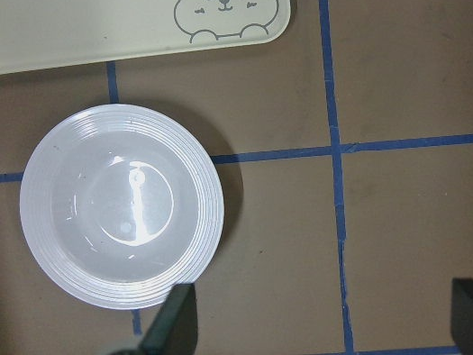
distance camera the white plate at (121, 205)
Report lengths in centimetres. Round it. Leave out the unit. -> 48
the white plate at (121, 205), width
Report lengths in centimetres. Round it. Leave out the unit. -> 22
